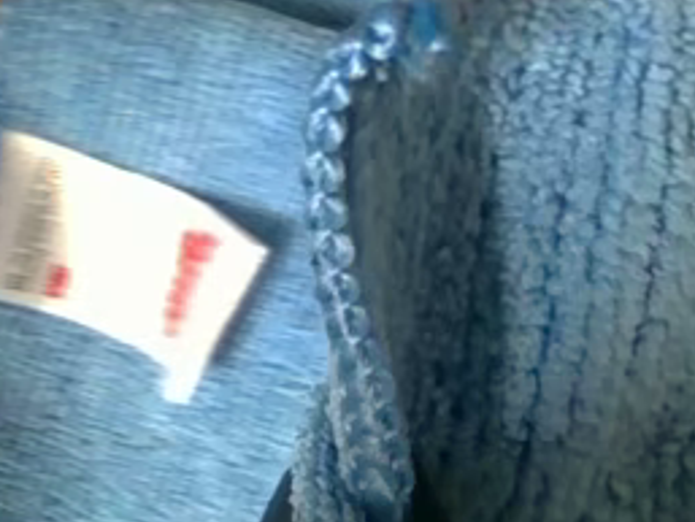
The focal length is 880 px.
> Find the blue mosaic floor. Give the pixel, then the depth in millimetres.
Not found
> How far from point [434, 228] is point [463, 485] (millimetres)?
33
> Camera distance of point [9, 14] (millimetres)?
125
